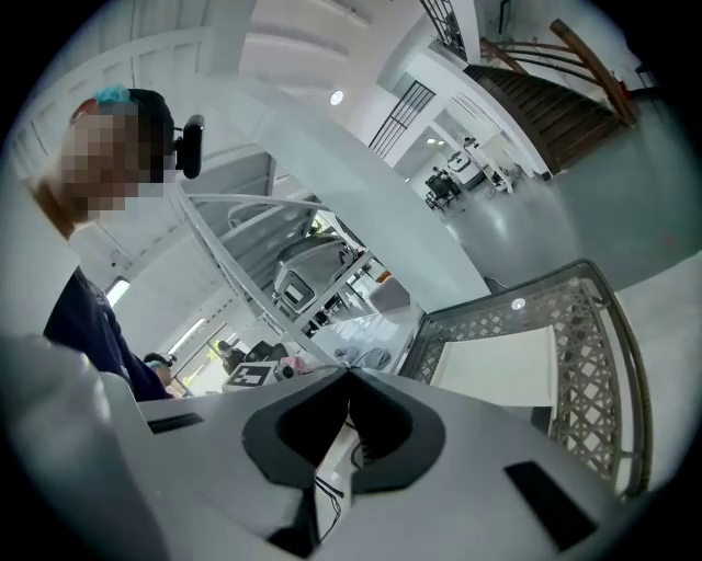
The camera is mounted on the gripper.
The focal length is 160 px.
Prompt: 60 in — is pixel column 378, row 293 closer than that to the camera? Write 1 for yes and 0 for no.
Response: 1

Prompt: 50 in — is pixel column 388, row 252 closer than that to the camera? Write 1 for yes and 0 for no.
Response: 1

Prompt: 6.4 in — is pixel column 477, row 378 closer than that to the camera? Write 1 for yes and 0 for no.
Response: 0

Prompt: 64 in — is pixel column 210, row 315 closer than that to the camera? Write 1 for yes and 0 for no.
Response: 0

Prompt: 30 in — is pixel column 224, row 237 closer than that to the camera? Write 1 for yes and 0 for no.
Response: 1

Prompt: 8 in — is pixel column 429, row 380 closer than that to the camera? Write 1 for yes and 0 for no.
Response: 0

